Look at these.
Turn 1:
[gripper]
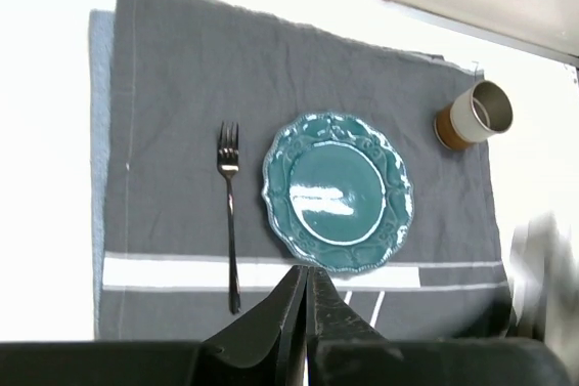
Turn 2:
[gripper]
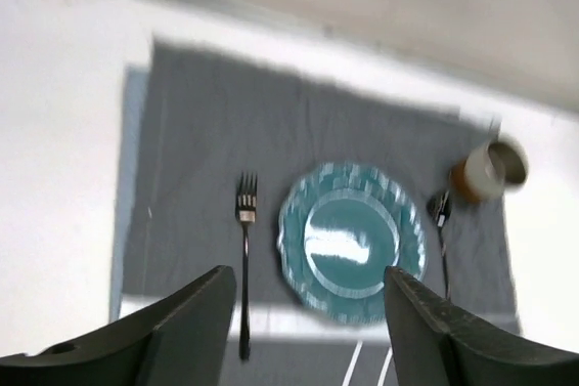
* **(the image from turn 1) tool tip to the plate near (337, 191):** 36 centimetres
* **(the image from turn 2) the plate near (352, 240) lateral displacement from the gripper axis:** 5 centimetres to the right
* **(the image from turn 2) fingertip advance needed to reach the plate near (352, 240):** 23 centimetres
